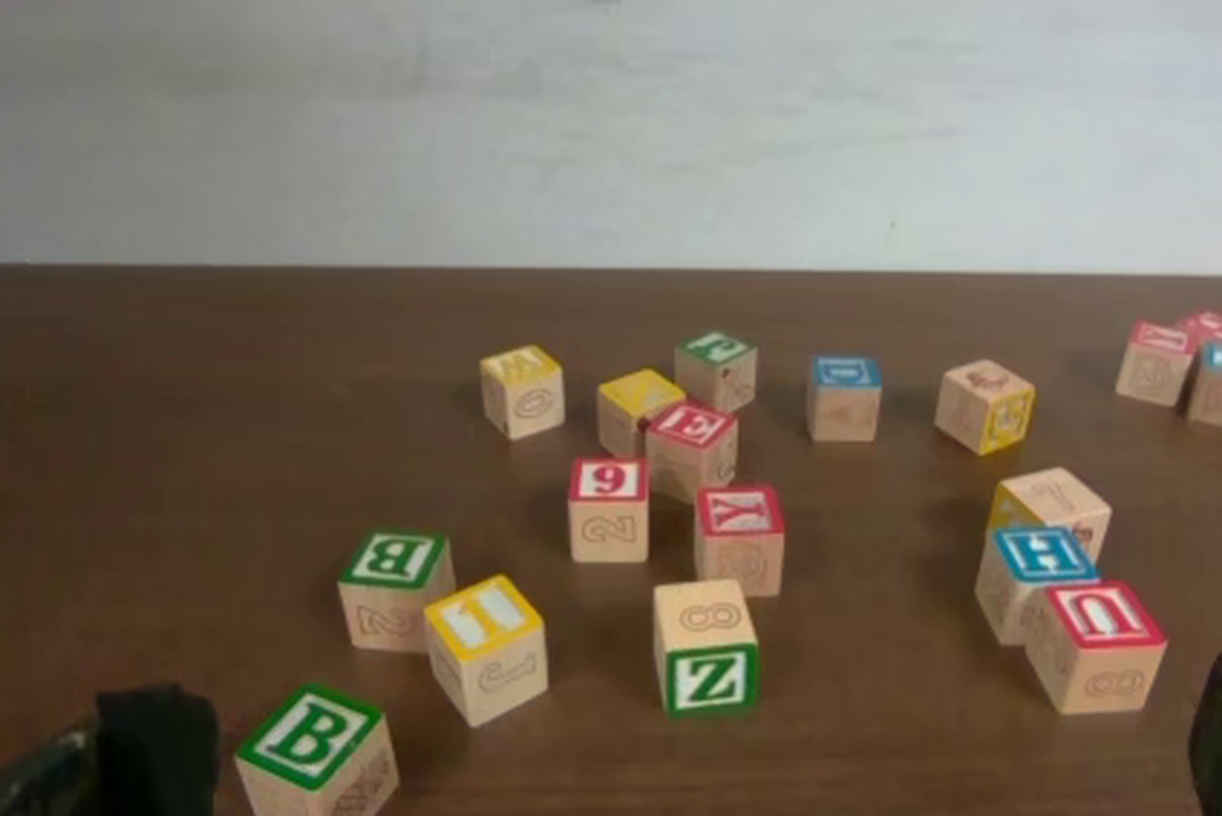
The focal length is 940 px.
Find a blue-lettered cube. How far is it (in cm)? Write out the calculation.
Location: (1036, 557)
Opposite edges: (982, 607), (1071, 534)
Size in the image = sqrt((1071 - 982)^2 + (607 - 534)^2) = 115 px
Physical size ≈ 4.2 cm
Distance = focal length * physical size / size in the image = 940 * 4.2 / 115 = 34.3 cm
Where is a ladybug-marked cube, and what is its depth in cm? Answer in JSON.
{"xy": [318, 771], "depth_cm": 25.1}
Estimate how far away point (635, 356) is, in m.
0.523
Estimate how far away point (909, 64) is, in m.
0.558
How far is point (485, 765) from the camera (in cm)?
29.0
